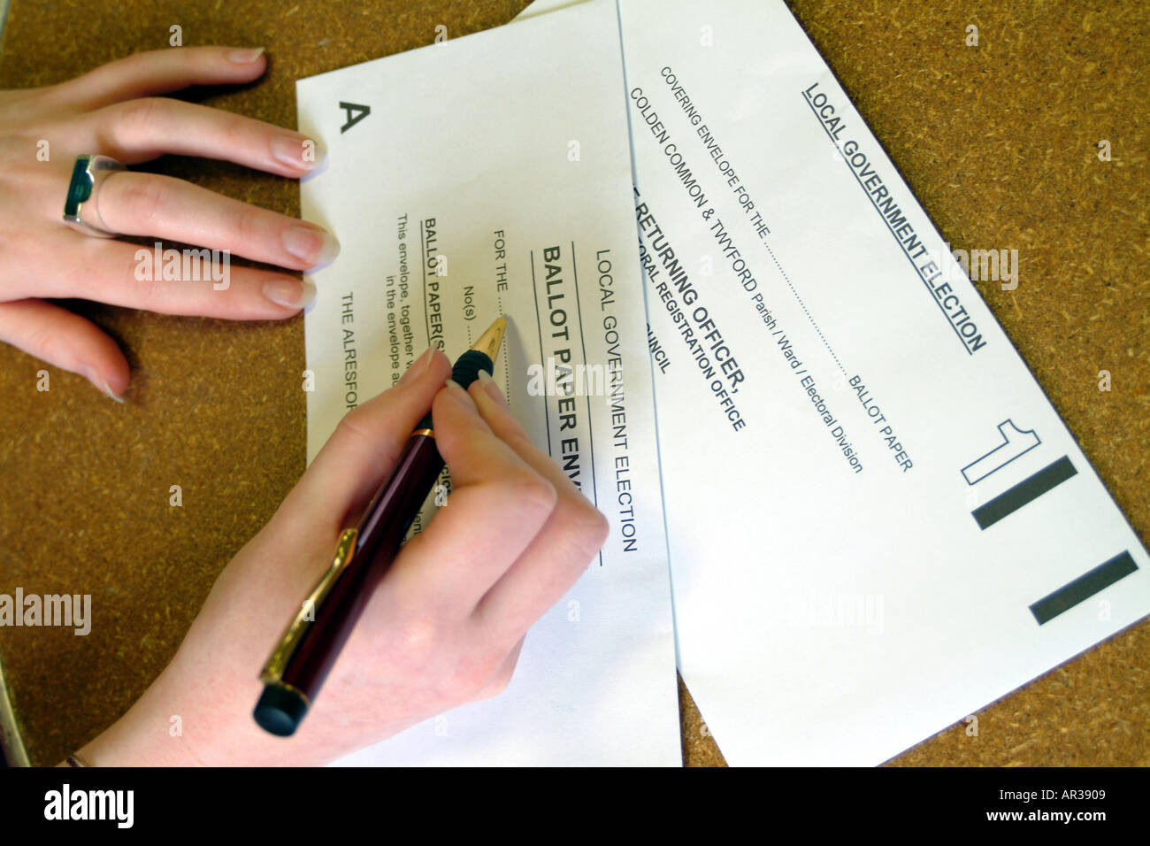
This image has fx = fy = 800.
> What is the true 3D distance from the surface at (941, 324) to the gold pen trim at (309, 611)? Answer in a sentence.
It's about 19.9 cm.
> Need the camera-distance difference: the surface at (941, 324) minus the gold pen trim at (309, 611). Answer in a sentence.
My estimate is 6.4 cm.
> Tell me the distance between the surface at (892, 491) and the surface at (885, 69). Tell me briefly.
Close to 13.4 cm.
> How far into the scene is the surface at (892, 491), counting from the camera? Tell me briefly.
Somewhere near 24.8 cm.
